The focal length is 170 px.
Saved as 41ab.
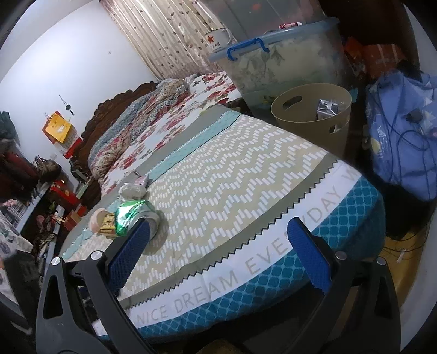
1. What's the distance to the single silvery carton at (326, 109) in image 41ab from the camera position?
The camera is separated from the single silvery carton at (326, 109) in image 41ab by 28.5 centimeters.
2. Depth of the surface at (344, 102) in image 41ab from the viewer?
The distance between the lens and the surface at (344, 102) in image 41ab is 31.2 centimeters.
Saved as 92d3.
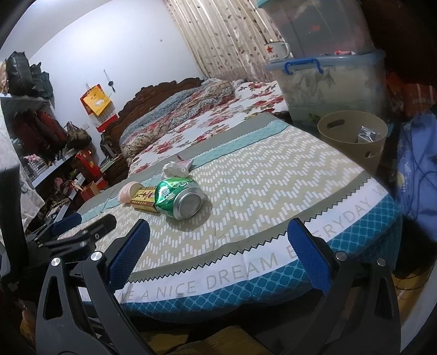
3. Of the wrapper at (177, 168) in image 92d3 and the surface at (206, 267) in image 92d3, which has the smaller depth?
From the camera's viewpoint, the closer of the wrapper at (177, 168) in image 92d3 and the surface at (206, 267) in image 92d3 is the surface at (206, 267) in image 92d3.
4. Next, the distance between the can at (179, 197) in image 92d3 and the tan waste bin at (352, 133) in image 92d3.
In the real scene, the can at (179, 197) in image 92d3 and the tan waste bin at (352, 133) in image 92d3 are separated by 55.1 centimeters, point to point.
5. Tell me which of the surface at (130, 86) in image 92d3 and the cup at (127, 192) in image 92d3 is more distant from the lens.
Of the pair the surface at (130, 86) in image 92d3 and the cup at (127, 192) in image 92d3, the one farther out is the surface at (130, 86) in image 92d3.
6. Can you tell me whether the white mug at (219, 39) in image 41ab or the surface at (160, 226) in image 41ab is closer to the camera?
Between the surface at (160, 226) in image 41ab and the white mug at (219, 39) in image 41ab, the nearer to the camera turns out to be the surface at (160, 226) in image 41ab.
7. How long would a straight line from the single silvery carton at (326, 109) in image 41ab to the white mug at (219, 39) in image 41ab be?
The vector from the single silvery carton at (326, 109) in image 41ab to the white mug at (219, 39) in image 41ab has a length of 47.1 centimeters.
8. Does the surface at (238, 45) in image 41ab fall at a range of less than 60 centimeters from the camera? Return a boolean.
true
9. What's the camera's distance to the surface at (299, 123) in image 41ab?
From where the picture was taken, the surface at (299, 123) in image 41ab is about 30.0 centimeters away.
